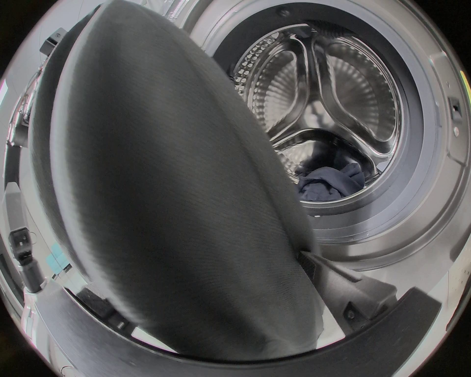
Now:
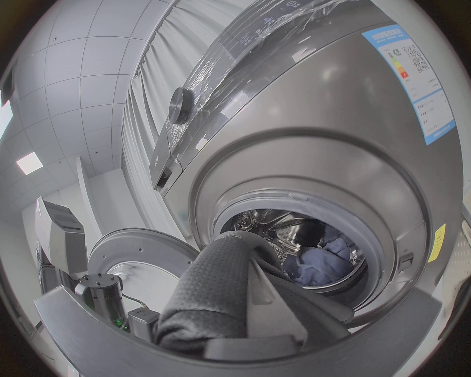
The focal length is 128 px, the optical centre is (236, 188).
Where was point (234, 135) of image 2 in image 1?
out of view
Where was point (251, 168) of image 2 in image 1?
out of view
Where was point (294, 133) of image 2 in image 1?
out of view
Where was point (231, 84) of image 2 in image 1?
out of view
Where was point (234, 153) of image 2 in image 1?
out of view
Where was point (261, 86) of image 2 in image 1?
out of view
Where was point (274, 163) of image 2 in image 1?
out of view
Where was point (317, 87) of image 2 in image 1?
out of view
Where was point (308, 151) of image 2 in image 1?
out of view
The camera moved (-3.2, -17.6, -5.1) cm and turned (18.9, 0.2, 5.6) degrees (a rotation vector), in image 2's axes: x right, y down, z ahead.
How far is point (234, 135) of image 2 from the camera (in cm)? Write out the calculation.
Same point in image 1: out of view, so can't triangulate
Depth ≈ 14.9 cm
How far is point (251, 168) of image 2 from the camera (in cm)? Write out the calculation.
Same point in image 1: out of view, so can't triangulate
Depth ≈ 16.0 cm
